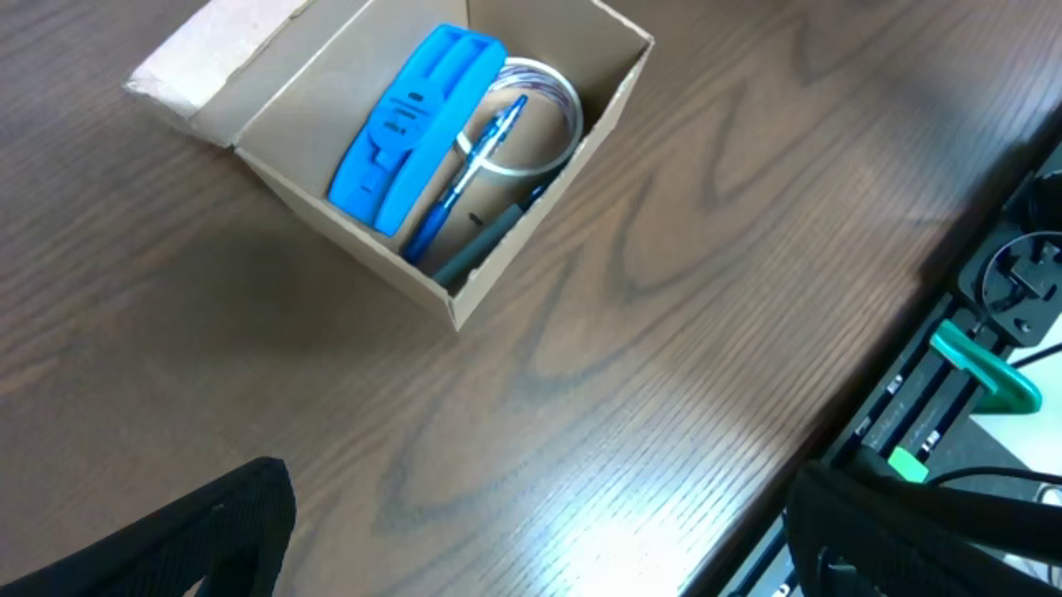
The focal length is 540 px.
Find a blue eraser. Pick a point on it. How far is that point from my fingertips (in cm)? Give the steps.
Where the fingertips would meet: at (529, 490), depth: about 9.5 cm
Blue eraser: at (422, 113), depth: about 33.8 cm
Forward = object depth - fingertip depth = 33.8 - 9.5 = 24.3 cm
Right of the fingertips: about -7.0 cm
Down from the fingertips: about -15.1 cm
Straight-line distance = sqrt(forward^2 + right^2 + down^2) = sqrt(24.3^2 + (-7.0)^2 + (-15.1)^2) = 29.5 cm
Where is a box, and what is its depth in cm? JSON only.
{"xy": [267, 77], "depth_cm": 28.0}
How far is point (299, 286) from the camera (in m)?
0.36
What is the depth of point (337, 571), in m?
0.32
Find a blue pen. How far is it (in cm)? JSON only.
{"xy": [495, 131], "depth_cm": 36.0}
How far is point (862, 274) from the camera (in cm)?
39.0
